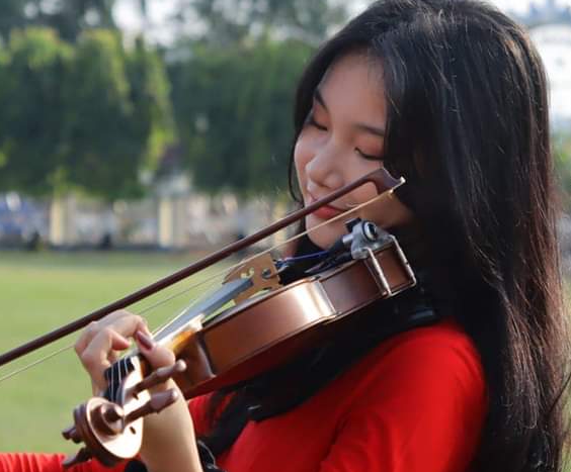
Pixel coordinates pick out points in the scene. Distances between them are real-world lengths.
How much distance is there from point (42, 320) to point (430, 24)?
15.7 m

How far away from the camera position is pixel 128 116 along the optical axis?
46.4 m

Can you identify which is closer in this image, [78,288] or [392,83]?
[392,83]

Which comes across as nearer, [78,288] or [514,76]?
[514,76]

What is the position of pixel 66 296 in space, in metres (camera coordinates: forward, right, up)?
(22.17, -3.69, -1.02)

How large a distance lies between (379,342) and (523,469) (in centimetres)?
27

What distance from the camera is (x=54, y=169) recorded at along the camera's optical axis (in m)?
46.6

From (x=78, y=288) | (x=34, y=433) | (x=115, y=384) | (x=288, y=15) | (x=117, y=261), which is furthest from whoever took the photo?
(x=288, y=15)

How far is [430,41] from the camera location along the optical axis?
6.02 ft

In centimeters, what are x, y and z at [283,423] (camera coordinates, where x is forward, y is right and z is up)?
(184, 0, -26)

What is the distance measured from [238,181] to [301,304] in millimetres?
43380

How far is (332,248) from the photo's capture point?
1.85 metres

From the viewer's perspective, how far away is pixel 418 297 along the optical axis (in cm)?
183

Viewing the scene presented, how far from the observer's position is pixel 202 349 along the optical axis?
5.38 ft

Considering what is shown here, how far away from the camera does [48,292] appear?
2314cm

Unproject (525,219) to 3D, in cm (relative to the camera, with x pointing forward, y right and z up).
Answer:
(186, 33, 2)

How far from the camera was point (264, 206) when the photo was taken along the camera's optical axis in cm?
293

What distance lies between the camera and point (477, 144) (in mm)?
1806

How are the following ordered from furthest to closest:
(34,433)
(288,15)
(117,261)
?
(288,15) > (117,261) > (34,433)

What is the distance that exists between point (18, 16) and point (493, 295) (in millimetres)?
57325

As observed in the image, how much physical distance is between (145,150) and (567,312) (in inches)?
1782

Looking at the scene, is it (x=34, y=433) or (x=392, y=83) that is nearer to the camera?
(x=392, y=83)

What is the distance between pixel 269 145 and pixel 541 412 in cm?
4284
